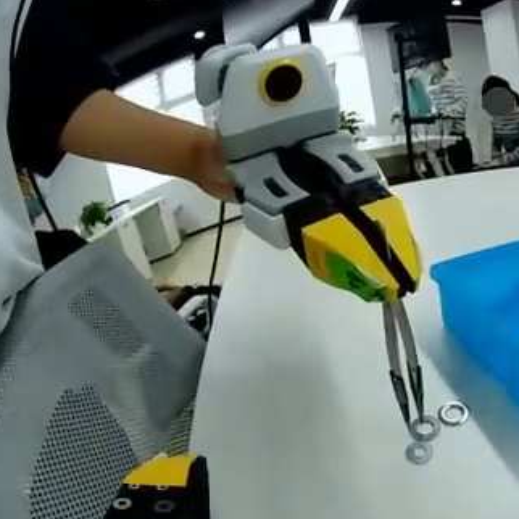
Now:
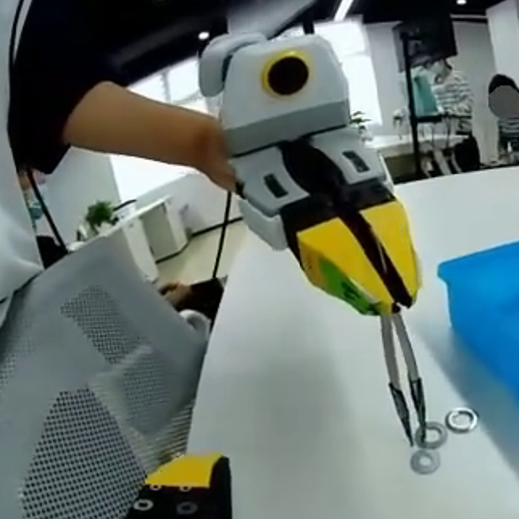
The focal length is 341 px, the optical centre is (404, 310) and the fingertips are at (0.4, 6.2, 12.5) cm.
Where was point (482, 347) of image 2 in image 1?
[474, 345]
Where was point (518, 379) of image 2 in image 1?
[507, 375]
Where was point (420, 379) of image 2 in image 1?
[420, 368]
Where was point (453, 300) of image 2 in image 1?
[445, 301]
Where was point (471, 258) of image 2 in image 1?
[462, 260]
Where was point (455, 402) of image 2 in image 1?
[447, 396]
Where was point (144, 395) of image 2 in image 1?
[145, 394]
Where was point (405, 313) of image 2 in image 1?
[408, 299]
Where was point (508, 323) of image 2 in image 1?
[499, 322]
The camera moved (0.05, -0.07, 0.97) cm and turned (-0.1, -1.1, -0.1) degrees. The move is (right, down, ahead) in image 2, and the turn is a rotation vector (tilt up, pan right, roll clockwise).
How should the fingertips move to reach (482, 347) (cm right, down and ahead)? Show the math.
Same point in image 1: (474, 345)
Lens distortion: small
Without the rotation = (474, 345) rotated by (0.1, 1.1, 0.1) degrees = (481, 345)
Shift in y = 345 - 347 = -2 px, too small to triangulate
Depth: about 22.9 cm
Right of the camera: about 5.4 cm
Down from the camera: about 2.6 cm
Offset = (right, down, depth) - fingertips = (5.4, 2.6, 22.9) - (0.4, 6.2, 12.5) = (5.0, -3.6, 10.4) cm
Would the fingertips close on that exact spot? no
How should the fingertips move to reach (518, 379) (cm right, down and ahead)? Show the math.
Same point in image 1: (507, 375)
Lens distortion: small
Without the rotation = (507, 375) rotated by (0.1, 1.1, 0.1) degrees = (514, 375)
Shift in x = 514 - 518 = -4 px, too small to triangulate
Depth: about 19.2 cm
Right of the camera: about 6.7 cm
Down from the camera: about 4.1 cm
Offset = (right, down, depth) - fingertips = (6.7, 4.1, 19.2) - (0.4, 6.2, 12.5) = (6.3, -2.1, 6.7) cm
Would the fingertips close on that exact spot? no
